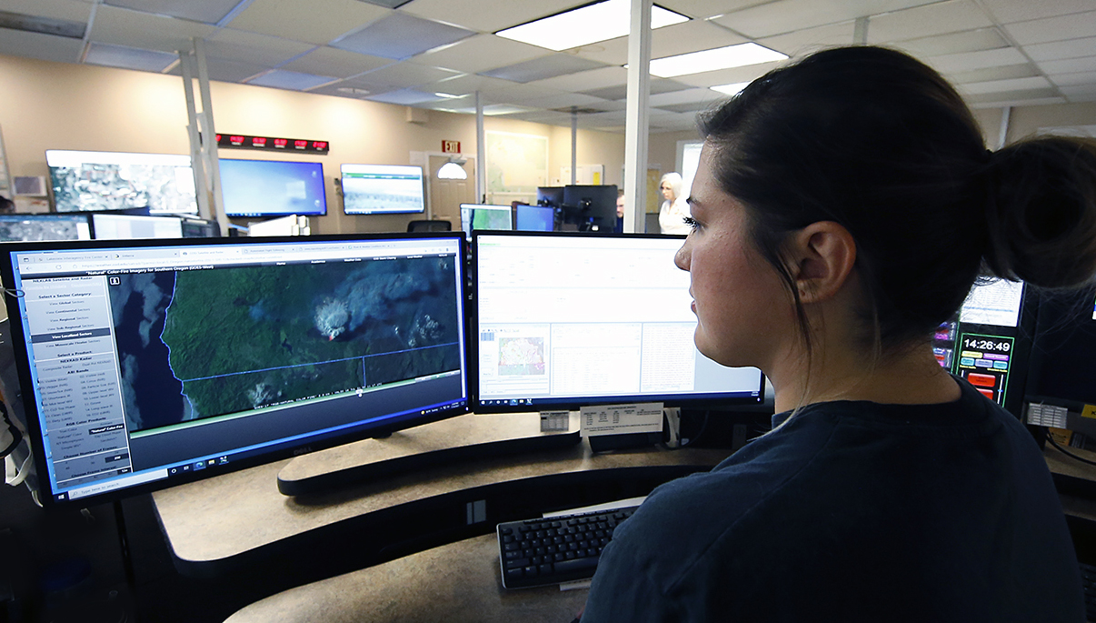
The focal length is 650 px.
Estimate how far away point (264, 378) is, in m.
0.874
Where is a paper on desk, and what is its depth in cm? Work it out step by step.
Pixel: (621, 419)
Edges: (581, 421), (661, 416)
Size in the image = sqrt((661 - 581)^2 + (421 - 416)^2) = 80 px
Real size: about 13.6 cm
Distance from the camera = focal length * real size / size in the image = 650 * 13.6 / 80 = 110.5 cm
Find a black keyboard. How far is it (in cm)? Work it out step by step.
Pixel: (556, 547)
Edges: (502, 565), (638, 507)
Size in the image = sqrt((638 - 502)^2 + (565 - 507)^2) = 148 px
Real size: about 20.3 cm
Distance from the camera = focal length * real size / size in the image = 650 * 20.3 / 148 = 89.2 cm
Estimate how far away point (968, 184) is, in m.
0.524
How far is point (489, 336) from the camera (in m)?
1.027
